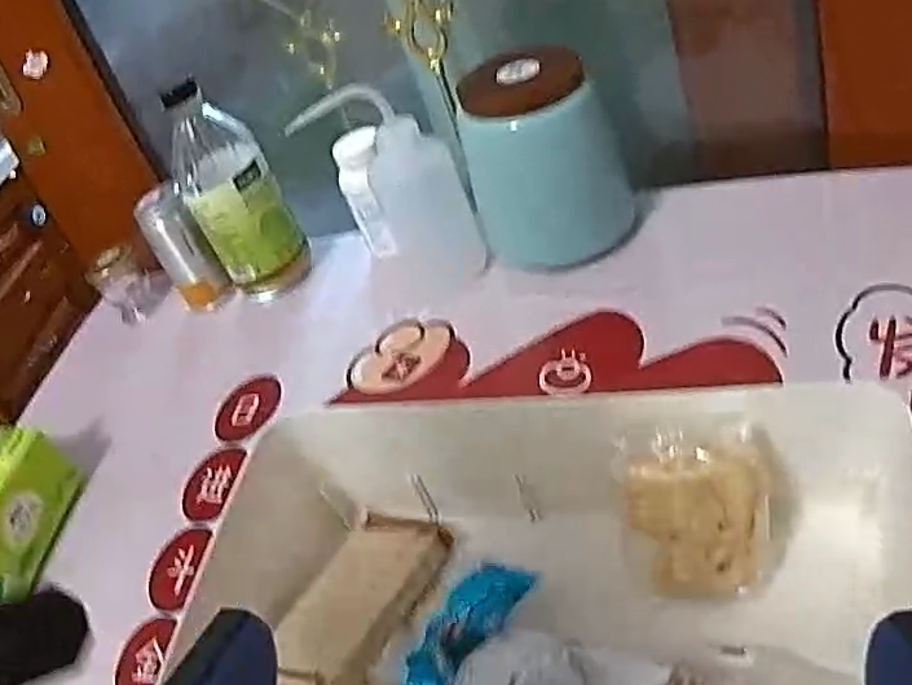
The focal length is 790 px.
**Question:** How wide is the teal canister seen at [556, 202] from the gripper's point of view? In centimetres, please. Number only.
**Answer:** 10.0

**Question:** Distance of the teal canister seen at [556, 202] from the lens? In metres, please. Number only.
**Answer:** 0.518

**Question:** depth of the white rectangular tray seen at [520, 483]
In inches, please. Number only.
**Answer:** 15.7

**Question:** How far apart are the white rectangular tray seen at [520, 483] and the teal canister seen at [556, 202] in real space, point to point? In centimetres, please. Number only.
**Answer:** 21.1

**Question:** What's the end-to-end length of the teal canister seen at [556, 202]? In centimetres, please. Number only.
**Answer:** 15.3

